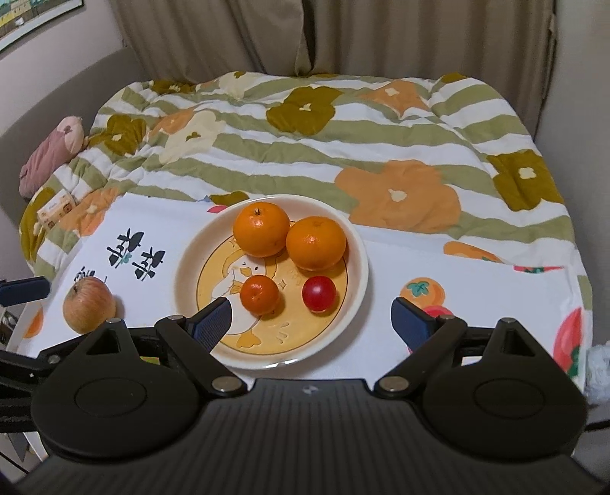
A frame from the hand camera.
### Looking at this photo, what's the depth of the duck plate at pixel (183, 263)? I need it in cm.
28.7 cm

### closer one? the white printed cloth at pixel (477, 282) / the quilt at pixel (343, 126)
The white printed cloth

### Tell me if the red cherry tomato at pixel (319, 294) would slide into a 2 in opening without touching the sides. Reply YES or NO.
YES

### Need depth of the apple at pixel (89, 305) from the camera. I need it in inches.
9.3 in

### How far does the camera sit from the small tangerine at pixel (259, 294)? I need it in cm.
24.8 cm

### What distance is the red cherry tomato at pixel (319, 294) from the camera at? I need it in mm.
248 mm

